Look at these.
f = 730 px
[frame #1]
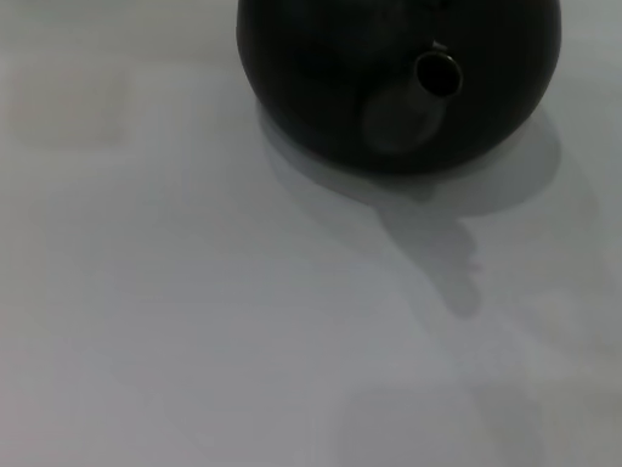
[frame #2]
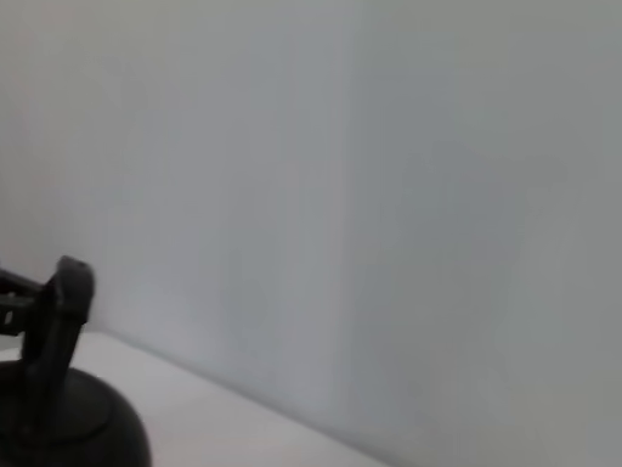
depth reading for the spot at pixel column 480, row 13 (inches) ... 18.1
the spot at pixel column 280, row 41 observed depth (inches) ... 23.1
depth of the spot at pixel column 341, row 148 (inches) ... 21.8
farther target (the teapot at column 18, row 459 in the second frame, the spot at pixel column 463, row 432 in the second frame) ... spot at pixel column 463, row 432 in the second frame
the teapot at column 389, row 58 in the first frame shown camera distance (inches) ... 9.5
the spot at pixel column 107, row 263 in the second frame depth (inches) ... 32.3
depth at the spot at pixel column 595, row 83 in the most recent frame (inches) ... 16.4
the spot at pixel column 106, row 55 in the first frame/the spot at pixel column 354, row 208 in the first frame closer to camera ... spot at pixel column 354, row 208 in the first frame
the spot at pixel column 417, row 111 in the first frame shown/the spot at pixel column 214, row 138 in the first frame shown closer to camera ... spot at pixel column 417, row 111 in the first frame shown
